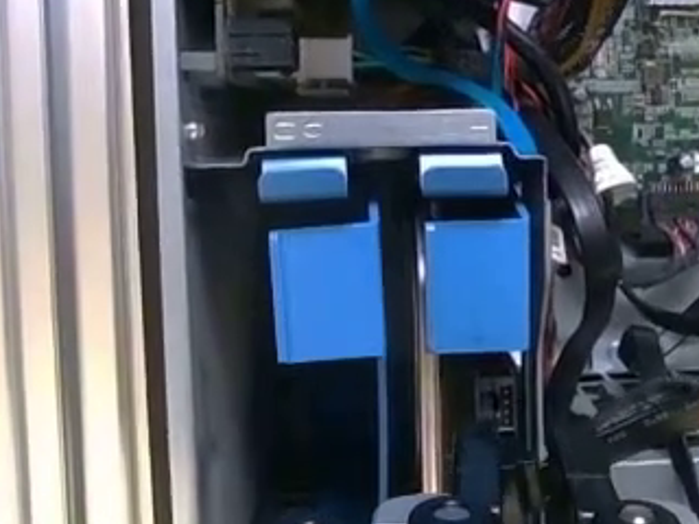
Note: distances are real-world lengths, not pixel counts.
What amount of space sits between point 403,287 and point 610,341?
155mm

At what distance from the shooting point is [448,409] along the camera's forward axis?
17.8 centimetres

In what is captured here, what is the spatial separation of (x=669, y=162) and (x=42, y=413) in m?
0.246

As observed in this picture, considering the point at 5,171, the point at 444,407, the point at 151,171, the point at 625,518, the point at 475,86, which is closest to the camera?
the point at 625,518

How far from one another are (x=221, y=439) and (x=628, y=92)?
0.183 m

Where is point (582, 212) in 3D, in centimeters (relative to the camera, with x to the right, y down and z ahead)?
(5.5, -1.2, 19.9)

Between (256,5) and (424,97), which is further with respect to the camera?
(424,97)

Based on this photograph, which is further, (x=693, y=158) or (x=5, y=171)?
(x=5, y=171)

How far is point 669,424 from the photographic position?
18.0 cm

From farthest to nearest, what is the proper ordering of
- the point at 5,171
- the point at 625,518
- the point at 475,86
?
the point at 5,171 > the point at 475,86 > the point at 625,518

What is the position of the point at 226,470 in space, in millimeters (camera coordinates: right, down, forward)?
(-28, 49, 212)

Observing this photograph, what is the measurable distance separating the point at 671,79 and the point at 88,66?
0.209 m

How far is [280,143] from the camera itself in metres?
0.165

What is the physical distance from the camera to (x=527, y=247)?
167 millimetres

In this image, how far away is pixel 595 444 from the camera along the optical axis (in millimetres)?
147

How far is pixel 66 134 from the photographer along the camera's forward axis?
12.68 inches

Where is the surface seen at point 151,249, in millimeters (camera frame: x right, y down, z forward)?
(-35, -2, 159)

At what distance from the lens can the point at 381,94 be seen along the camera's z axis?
22.1cm

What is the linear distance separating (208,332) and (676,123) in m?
0.192

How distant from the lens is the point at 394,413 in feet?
0.642

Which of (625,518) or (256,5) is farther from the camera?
(256,5)

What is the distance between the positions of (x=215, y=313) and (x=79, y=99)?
0.539ft

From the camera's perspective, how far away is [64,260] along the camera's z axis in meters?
0.328
